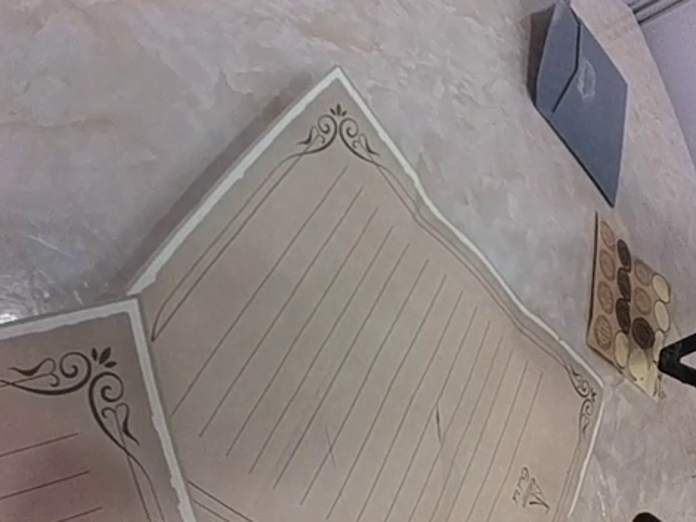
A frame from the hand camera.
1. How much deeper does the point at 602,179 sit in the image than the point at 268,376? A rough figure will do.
8 inches.
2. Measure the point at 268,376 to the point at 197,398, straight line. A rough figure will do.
1 inch.
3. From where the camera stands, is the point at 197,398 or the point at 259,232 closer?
The point at 197,398.
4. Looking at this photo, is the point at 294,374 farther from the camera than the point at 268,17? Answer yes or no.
No.
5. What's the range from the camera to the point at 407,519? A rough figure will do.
8 inches.
